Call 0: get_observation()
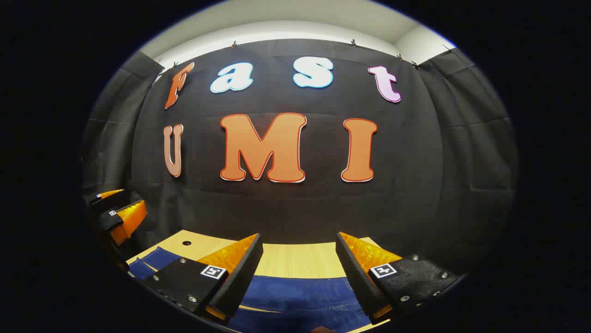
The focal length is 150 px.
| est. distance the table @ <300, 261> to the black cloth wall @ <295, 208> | 27 centimetres |
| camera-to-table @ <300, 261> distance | 51 centimetres |
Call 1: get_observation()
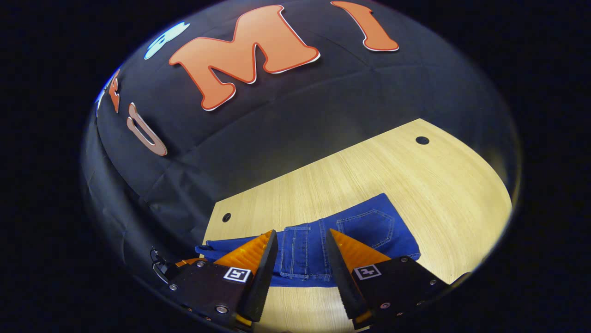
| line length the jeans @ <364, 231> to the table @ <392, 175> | 21 centimetres |
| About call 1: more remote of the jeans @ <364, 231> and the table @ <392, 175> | The table |
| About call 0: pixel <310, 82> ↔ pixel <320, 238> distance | 85 centimetres |
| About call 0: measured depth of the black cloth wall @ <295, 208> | 61 centimetres |
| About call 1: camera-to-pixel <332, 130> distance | 46 centimetres |
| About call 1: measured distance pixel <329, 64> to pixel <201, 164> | 57 centimetres |
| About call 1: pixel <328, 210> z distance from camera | 38 centimetres |
